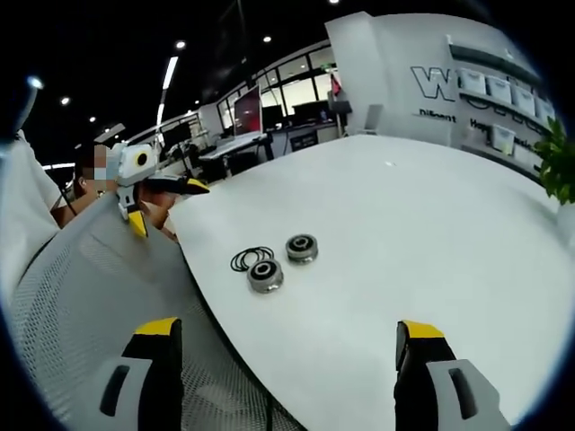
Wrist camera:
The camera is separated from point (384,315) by 15.5 centimeters.
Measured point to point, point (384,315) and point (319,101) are 335.9 centimeters apart.
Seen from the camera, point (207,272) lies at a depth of 25.7 centimeters.
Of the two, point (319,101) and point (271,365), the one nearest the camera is point (271,365).
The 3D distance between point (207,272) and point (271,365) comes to 17.0 centimeters.
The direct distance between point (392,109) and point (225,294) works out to 239.1 centimeters.
